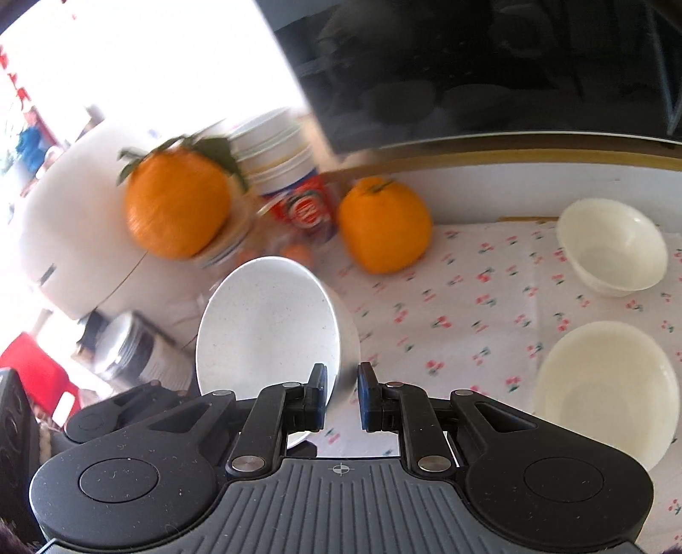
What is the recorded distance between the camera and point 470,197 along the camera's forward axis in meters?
0.325

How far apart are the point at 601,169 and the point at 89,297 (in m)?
0.562

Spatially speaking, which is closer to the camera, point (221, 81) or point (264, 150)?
point (264, 150)

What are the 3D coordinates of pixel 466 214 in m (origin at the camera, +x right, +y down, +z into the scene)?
(0.143, -0.092, 0.343)

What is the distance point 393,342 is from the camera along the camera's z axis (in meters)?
0.281

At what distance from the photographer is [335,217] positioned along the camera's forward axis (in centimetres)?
37.6

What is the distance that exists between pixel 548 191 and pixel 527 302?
13.5 cm

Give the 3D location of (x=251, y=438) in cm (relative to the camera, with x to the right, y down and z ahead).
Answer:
(-2.0, 3.2, 6.4)

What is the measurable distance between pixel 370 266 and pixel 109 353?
279 millimetres

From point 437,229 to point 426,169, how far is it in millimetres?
70

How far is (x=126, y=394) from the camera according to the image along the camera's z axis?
17.5cm

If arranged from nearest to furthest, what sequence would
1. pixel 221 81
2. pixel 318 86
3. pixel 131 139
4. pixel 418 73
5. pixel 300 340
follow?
pixel 300 340
pixel 418 73
pixel 318 86
pixel 131 139
pixel 221 81

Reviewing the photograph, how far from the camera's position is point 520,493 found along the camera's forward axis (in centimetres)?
4.3

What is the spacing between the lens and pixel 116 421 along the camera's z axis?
0.149 meters

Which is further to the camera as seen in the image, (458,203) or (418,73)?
(458,203)

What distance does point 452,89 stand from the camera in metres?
0.207

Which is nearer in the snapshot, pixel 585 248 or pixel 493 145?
pixel 585 248

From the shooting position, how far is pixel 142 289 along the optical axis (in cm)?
28.8

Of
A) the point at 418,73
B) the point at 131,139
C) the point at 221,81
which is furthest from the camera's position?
the point at 221,81

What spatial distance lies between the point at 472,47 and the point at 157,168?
0.867 ft

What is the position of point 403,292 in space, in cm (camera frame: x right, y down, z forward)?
(6.0, -0.2, 31.1)

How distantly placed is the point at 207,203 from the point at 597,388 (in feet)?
1.120

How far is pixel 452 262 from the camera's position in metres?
0.311
